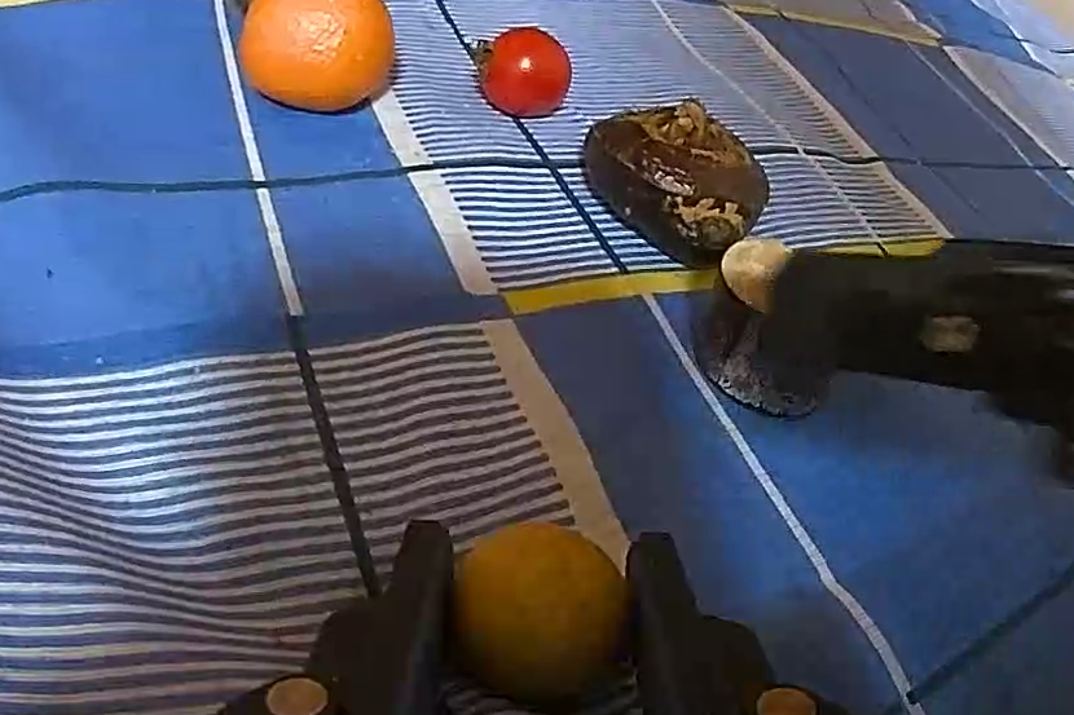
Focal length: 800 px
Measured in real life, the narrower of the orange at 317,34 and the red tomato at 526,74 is the red tomato.
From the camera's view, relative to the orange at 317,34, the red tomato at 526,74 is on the right.
